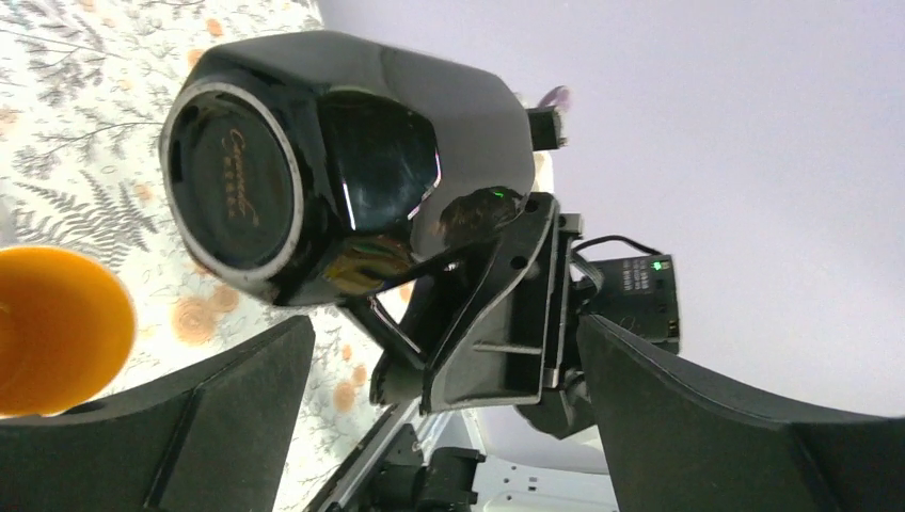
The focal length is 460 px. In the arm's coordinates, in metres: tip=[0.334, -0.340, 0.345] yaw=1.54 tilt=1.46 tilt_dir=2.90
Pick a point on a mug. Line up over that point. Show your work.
Mug: at (67, 312)
Where the gripper would land: (375, 331)
Error right in the picture ≈ -0.011 m
Error up in the picture ≈ 0.040 m
Picture right, in the arm's axes = (cos(yaw), sin(yaw)) = (cos(1.54), sin(1.54)) = (0.031, 1.000)
Picture up, in the arm's axes = (-sin(yaw), cos(yaw)) = (-1.000, 0.031)
Move = error right × picture right + error up × picture up = -0.011 × (0.031, 1.000) + 0.040 × (-1.000, 0.031) = (-0.040, -0.010) m
Target = tip + move = (0.334, -0.340) + (-0.040, -0.010) = (0.294, -0.350) m
Length of the move = √((-0.040)² + (-0.010)²) = 0.041 m
Lined up before moving (within 0.02 m)? 0.041 ≥ 0.02, so no
